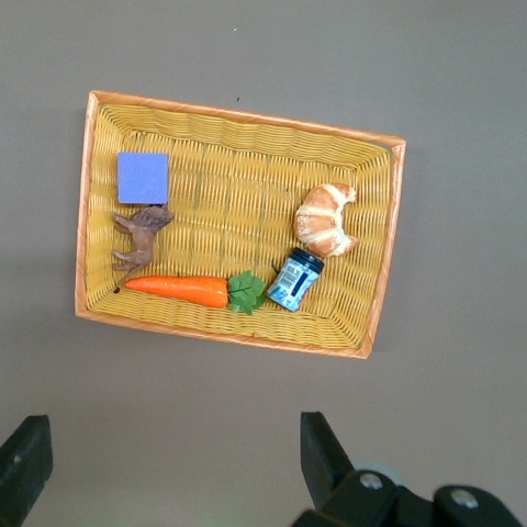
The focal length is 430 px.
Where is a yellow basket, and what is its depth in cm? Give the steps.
Location: (243, 169)
Opposite edges: (80, 204), (391, 250)
Apparent size = sqrt((391 - 80)^2 + (250 - 204)^2) = 314 px
True size: about 39.5 cm
Distance from the camera = focal length * true size / apparent size = 430 * 39.5 / 314 = 54.1 cm
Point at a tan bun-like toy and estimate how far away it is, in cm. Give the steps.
Location: (318, 230)
Opposite edges: (323, 185), (327, 256)
Apparent size = sqrt((327 - 323)^2 + (256 - 185)^2) = 71 px
True size: about 9.3 cm
Distance from the camera = focal length * true size / apparent size = 430 * 9.3 / 71 = 56.3 cm
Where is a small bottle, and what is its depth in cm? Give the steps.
Location: (302, 269)
Opposite edges: (280, 304), (311, 255)
Apparent size = sqrt((311 - 280)^2 + (304 - 255)^2) = 58 px
True size: about 7.7 cm
Distance from the camera = focal length * true size / apparent size = 430 * 7.7 / 58 = 57.1 cm
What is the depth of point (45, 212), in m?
0.592
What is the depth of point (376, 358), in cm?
62.3
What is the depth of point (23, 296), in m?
0.609
